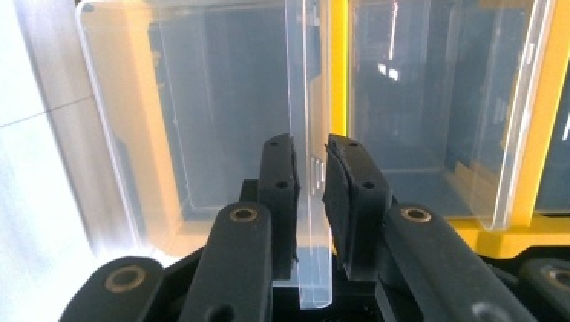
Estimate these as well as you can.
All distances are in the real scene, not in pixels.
Point (226, 118) is how far from point (561, 88)? Reply in plain English.
=> A string stretched from point (561, 88) to point (226, 118) would measure 0.157 meters.
Please report the distance between the lens and point (521, 22). Reply in plain English.
=> The range from the camera to point (521, 22) is 0.140 meters.
What distance is there between point (506, 220) and point (92, 65)? Reply in plain English.
=> The real-world distance between point (506, 220) and point (92, 65) is approximately 0.212 meters.
Which one is closer up, point (92, 65) or point (8, 137)? Reply in plain English.
=> Point (92, 65) and point (8, 137) differ in depth, and the closer of them is point (8, 137).
What depth would a depth sensor at the camera report for point (506, 220)? Reply in plain English.
=> By my estimate, point (506, 220) is 0.167 meters from the camera.
For the log: distance between point (8, 137) and point (448, 212)? Reply in plain English.
=> The segment joining point (8, 137) and point (448, 212) has a length of 0.203 meters.
